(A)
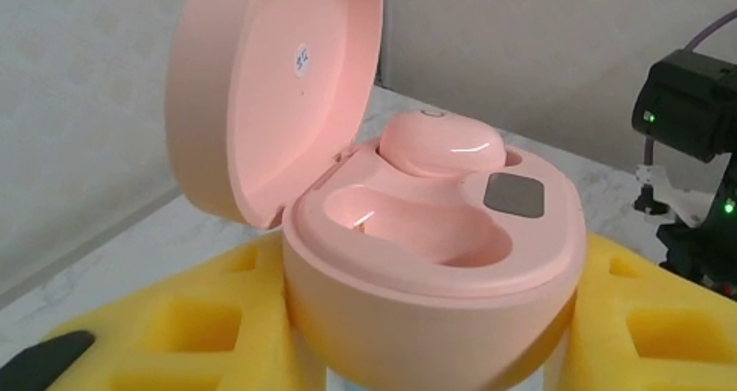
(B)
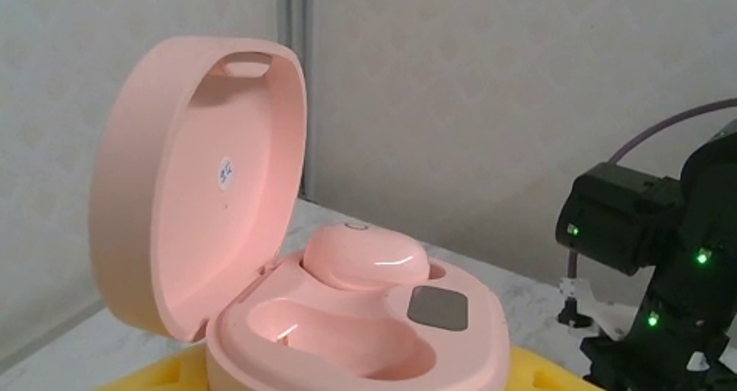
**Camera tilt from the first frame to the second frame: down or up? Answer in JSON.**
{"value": "up"}

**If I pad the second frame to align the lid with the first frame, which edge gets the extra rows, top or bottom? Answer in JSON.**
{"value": "bottom"}

